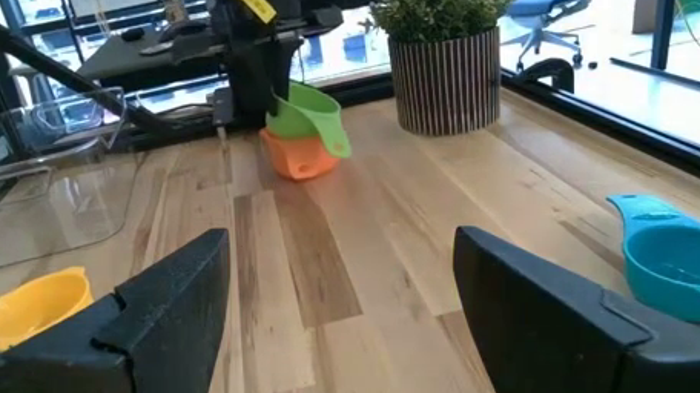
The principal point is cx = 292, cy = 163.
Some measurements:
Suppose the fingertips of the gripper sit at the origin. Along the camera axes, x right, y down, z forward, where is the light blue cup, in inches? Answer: (9.3, 1.9, 8.0)
